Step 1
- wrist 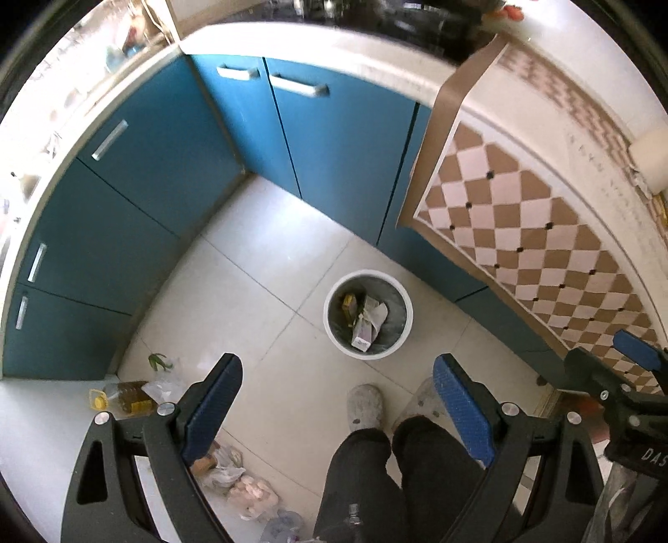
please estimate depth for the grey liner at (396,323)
The camera is 30.5 in from the grey liner at (396,323).
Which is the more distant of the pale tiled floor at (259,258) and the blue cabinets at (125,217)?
The pale tiled floor is farther.
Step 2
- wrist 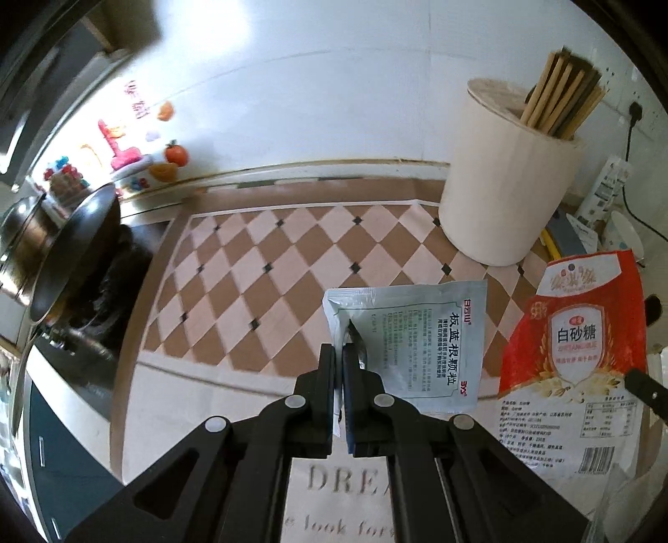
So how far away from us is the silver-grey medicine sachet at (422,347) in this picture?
It's roughly 5.4 in from the lens.
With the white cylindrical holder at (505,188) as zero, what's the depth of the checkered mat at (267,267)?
by 5.5 in
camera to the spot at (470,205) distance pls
About 10.8 in from the camera.
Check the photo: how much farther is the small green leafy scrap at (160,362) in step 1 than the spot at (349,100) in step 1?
Depth difference is 21.5 in.
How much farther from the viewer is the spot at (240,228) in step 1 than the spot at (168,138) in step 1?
Something like 18.4 in.
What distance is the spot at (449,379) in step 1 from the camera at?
The depth is 3.7 in.
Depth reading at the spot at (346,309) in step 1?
31.9 in from the camera.
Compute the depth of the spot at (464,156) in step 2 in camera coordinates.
Approximately 9.5 in.
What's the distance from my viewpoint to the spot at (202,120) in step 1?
Maybe 26.9 in.
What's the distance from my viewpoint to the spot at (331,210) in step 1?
Approximately 34.4 in.
